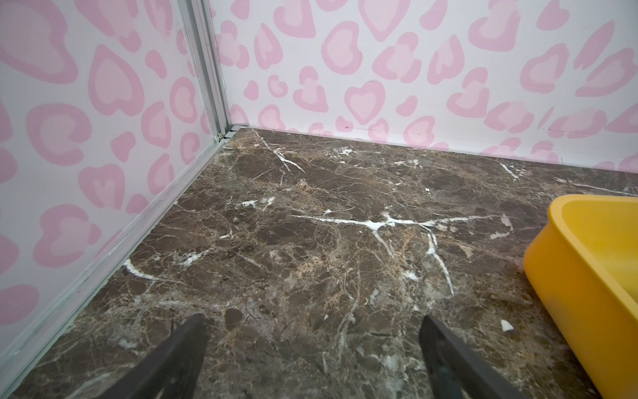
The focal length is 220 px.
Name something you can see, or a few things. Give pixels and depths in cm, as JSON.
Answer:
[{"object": "box wall", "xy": [569, 262], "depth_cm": 17.4}]

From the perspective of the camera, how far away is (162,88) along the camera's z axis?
340 millimetres

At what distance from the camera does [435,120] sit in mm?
415

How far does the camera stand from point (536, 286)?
0.674 feet

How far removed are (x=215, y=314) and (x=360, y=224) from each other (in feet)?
0.58

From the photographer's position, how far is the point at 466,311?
203 mm

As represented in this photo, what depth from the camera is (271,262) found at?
233mm

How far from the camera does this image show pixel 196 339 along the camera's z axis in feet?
0.29

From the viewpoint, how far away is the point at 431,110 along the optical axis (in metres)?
0.41

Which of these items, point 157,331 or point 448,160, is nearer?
point 157,331

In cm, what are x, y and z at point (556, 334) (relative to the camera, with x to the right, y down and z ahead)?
(20.9, 10.9, 19.1)

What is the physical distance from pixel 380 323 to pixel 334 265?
6.4 cm

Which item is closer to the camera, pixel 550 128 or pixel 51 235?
pixel 51 235

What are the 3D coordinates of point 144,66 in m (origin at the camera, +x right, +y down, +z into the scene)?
(-0.230, -0.168, 0.307)

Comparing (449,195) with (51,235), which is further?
(449,195)

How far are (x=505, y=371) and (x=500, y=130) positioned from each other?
1.270 ft

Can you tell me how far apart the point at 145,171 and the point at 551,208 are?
18.84 inches

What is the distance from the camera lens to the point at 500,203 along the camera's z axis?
0.31m
